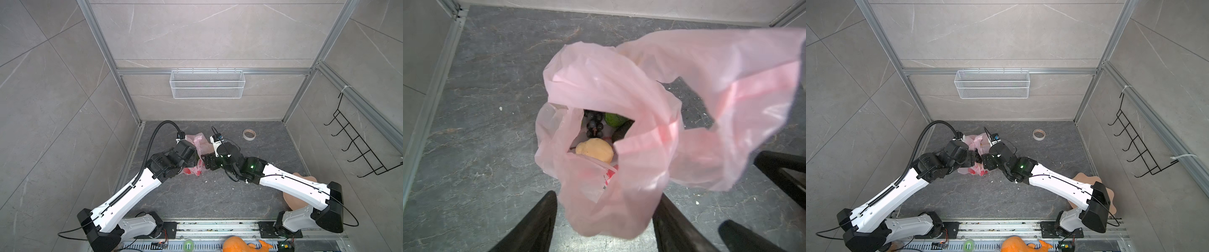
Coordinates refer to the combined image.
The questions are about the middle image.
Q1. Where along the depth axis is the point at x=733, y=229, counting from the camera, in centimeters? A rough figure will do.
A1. That's 8 cm.

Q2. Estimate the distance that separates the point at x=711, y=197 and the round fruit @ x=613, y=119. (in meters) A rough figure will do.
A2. About 0.30 m.

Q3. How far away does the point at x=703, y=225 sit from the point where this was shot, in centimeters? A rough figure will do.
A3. 33 cm, roughly.

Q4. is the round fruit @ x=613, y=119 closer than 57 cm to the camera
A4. Yes

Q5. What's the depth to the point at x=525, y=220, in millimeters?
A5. Close to 67 mm.

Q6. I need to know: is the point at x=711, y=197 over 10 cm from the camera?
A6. Yes

